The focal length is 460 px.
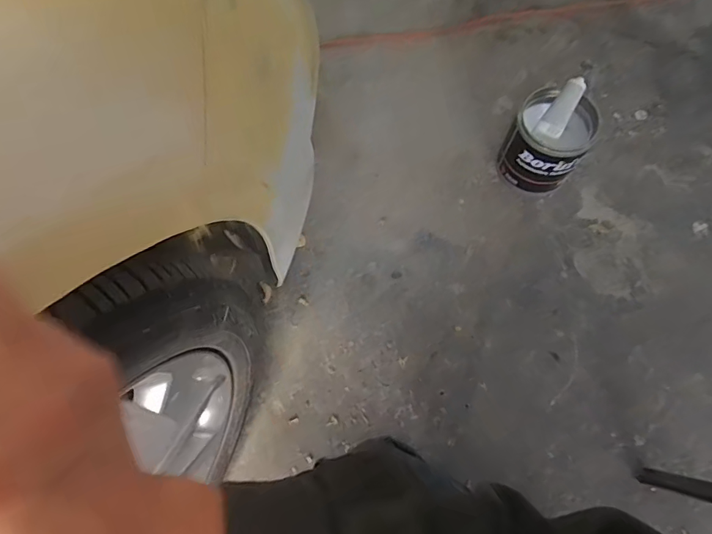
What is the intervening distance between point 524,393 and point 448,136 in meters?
0.554

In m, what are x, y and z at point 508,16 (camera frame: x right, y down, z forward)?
(0.405, -0.665, 1.229)

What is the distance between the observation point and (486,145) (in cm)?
103.1

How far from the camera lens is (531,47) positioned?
1142mm

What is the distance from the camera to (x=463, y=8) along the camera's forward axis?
1.181 m

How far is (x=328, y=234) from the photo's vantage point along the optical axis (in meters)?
0.949

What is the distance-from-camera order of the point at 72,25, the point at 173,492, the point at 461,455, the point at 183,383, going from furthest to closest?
the point at 461,455, the point at 183,383, the point at 72,25, the point at 173,492

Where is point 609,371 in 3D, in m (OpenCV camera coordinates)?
(0.466, 0.193, 0.849)

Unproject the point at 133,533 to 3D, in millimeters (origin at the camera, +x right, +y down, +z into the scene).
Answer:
(-81, 97, 167)

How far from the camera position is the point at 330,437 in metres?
0.806

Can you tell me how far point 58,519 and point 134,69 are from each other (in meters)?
0.229

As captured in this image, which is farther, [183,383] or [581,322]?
[581,322]

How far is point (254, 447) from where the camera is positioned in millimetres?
800

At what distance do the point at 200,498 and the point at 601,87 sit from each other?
4.084ft

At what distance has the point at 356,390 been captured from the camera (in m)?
0.833

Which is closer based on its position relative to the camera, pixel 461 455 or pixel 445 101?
pixel 461 455

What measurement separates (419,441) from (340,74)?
0.770 meters

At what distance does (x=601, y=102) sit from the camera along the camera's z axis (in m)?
1.125

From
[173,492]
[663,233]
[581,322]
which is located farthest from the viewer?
[663,233]

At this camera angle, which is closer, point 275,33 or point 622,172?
point 275,33

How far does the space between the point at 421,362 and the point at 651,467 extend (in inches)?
16.95

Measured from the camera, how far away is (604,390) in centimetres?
84.1

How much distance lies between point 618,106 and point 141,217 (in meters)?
1.165
